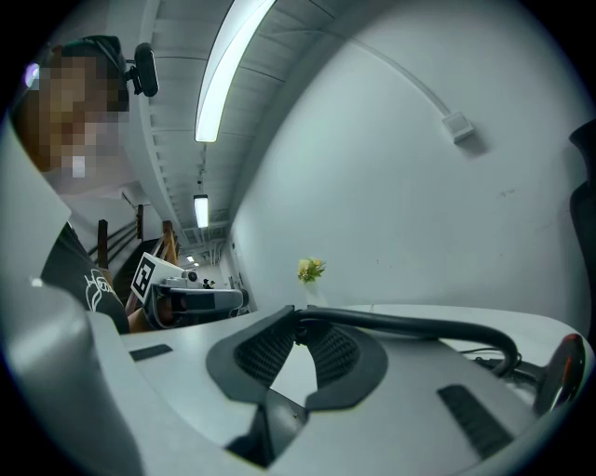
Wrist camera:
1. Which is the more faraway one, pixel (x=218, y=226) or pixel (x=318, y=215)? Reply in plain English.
Pixel (x=218, y=226) is further away.
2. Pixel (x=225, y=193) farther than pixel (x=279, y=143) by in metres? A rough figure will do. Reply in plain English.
Looks like 1.3 m.
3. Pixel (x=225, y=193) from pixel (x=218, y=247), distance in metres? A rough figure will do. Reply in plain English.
Looks like 2.0 m.
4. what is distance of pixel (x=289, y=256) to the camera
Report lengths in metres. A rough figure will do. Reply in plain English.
About 1.2 m.
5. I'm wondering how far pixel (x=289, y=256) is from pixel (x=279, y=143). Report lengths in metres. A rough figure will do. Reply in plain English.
The distance is about 1.0 m.
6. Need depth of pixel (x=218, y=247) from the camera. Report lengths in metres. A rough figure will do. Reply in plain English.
About 3.7 m.
